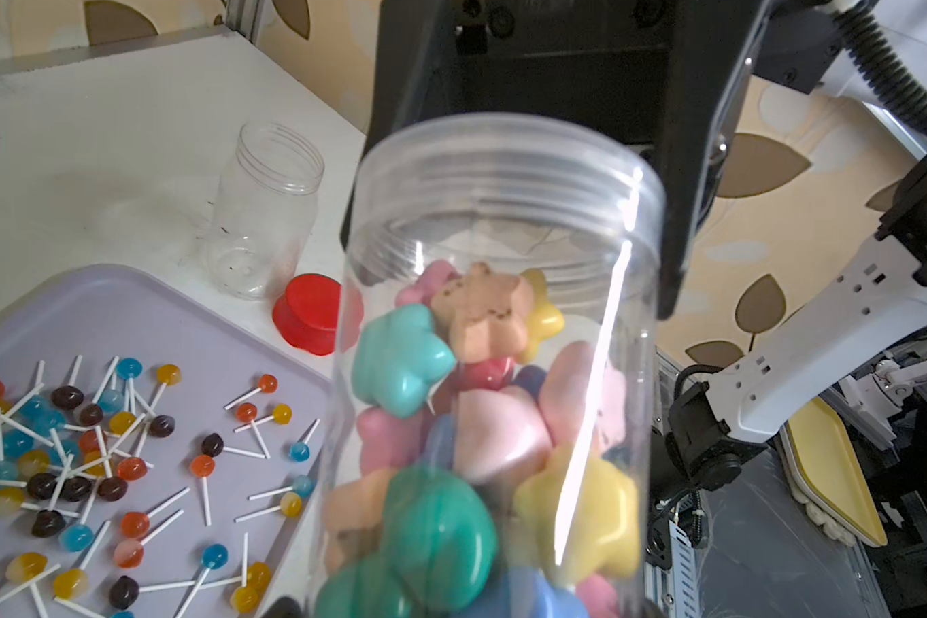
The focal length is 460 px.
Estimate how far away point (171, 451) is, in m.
0.310
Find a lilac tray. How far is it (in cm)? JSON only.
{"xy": [102, 312], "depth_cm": 33.6}
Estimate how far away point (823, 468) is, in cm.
80.1
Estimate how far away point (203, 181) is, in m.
0.461
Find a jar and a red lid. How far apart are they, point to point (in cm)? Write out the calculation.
Jar: pixel (265, 207), depth ≈ 34.7 cm
Red lid: pixel (306, 309), depth ≈ 40.4 cm
Difference in the image plane ≈ 6.7 cm
Depth difference = 40.4 - 34.7 = 5.7 cm
Distance = sqrt(difference in the image plane^2 + depth difference^2) = sqrt(6.7^2 + 5.7^2) = 8.8 cm
